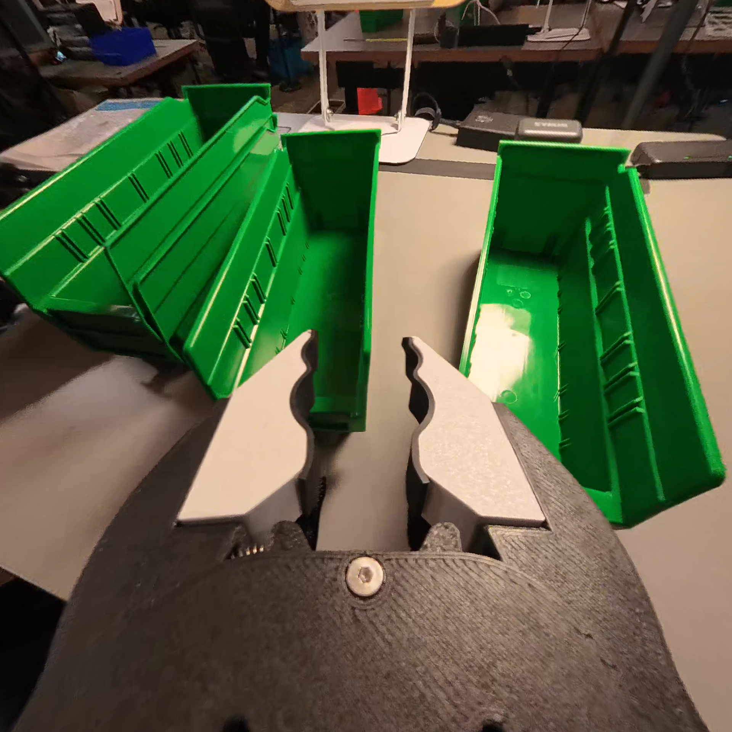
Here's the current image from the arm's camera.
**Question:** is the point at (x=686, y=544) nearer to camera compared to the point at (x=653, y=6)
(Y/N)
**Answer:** Y

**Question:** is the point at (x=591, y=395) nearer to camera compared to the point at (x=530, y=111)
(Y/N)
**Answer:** Y

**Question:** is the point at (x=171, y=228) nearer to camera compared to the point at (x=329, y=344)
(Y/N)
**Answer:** Y

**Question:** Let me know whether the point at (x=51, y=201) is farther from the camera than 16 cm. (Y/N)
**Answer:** Y

